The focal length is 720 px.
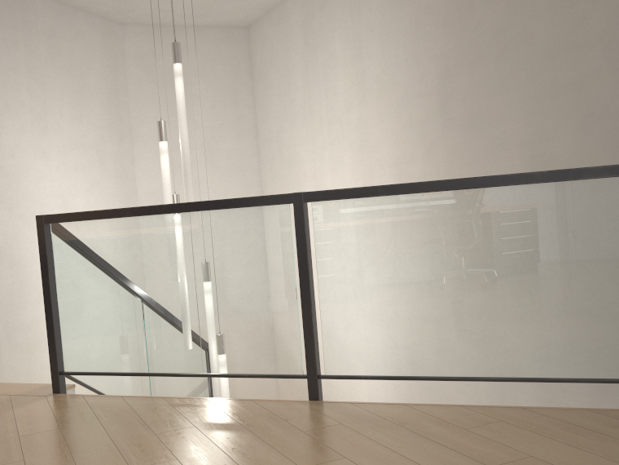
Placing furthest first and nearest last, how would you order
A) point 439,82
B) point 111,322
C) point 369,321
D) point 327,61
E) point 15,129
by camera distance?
point 327,61 → point 15,129 → point 439,82 → point 111,322 → point 369,321

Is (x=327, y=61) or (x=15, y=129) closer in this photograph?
(x=15, y=129)

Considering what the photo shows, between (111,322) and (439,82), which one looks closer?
(111,322)

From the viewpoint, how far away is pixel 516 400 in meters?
3.98

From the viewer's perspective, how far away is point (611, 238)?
3.01 m

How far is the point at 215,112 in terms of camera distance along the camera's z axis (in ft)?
22.6

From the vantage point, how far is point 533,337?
314 cm

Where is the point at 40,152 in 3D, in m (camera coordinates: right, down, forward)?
(-2.03, -0.60, 5.38)

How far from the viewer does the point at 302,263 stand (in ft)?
11.3

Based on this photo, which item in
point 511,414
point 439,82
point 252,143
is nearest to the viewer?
point 511,414

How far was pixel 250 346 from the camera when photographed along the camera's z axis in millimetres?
3592

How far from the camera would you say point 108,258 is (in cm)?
384

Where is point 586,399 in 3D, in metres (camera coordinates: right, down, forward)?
(1.33, 0.80, 3.53)

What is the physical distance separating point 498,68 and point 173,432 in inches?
97.6

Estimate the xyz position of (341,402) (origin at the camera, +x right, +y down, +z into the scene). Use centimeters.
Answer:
(15, 80, 340)

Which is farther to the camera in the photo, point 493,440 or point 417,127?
point 417,127

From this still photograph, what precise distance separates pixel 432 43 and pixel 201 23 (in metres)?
3.03

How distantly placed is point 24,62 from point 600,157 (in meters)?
4.05

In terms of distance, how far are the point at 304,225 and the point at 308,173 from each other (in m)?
2.71

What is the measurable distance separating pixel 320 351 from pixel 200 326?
265 centimetres

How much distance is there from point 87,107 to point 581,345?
442 cm

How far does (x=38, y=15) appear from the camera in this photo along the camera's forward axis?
545 cm

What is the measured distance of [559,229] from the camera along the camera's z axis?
3.07 m
